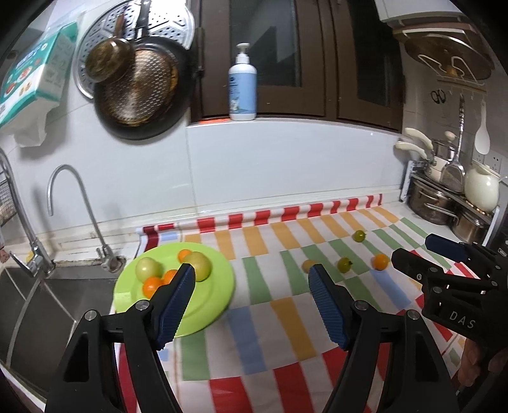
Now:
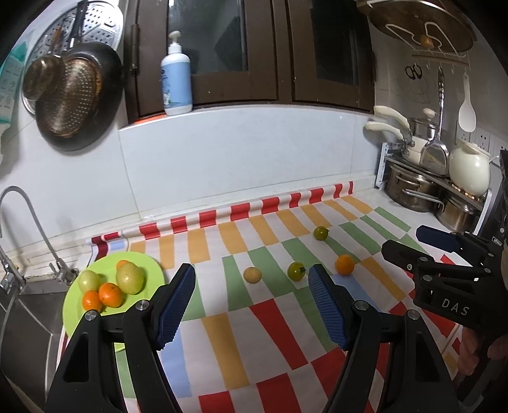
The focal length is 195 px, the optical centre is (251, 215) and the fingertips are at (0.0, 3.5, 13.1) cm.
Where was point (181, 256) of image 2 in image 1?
[240, 249]
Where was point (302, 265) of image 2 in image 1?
[349, 260]
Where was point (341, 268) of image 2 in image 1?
[377, 265]
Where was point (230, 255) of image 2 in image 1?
[286, 250]
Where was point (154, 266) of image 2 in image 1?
[217, 257]
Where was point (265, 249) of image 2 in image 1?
[315, 247]
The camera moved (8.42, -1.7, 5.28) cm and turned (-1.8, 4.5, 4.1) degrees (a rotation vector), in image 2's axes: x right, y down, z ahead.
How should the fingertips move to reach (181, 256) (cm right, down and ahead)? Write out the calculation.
Match in image 1: (240, 249)
Lens distortion: too large to triangulate
Depth by eye ≈ 35.2 cm
Right of the camera ≈ -13.5 cm
Down from the camera ≈ 7.7 cm
From the fingertips = (right, down, depth) - fingertips = (-13.5, 7.7, 35.2) - (0.0, 3.5, 13.1) = (-13.5, 4.2, 22.1) cm
Would the fingertips close on that exact spot? no
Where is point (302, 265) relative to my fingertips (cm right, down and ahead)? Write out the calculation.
Match in image 1: (349, 260)
Lens distortion: too large to triangulate
Depth by eye ≈ 28.9 cm
Right of the camera ≈ 7.8 cm
Down from the camera ≈ 7.7 cm
From the fingertips = (right, down, depth) - fingertips = (7.8, 7.7, 28.9) - (0.0, 3.5, 13.1) = (7.8, 4.2, 15.8) cm
Would the fingertips close on that exact spot? no
